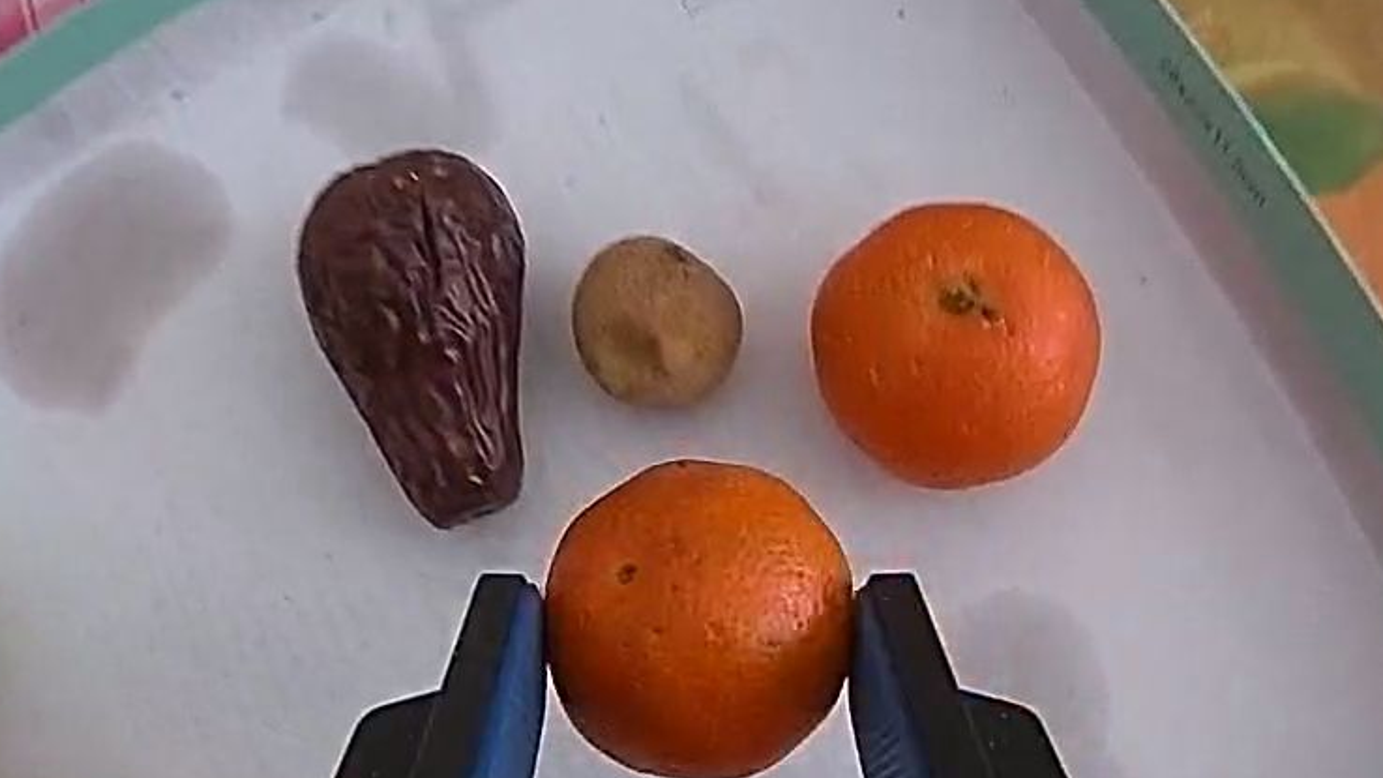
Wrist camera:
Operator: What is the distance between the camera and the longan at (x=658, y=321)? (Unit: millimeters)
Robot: 152 millimeters
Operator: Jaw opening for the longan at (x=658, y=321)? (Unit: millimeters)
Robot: 23 millimeters
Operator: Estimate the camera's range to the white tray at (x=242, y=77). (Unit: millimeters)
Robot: 198 millimeters
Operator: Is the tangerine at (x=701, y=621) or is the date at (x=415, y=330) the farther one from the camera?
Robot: The date
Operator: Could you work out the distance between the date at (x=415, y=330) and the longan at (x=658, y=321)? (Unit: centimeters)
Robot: 3.3 centimeters
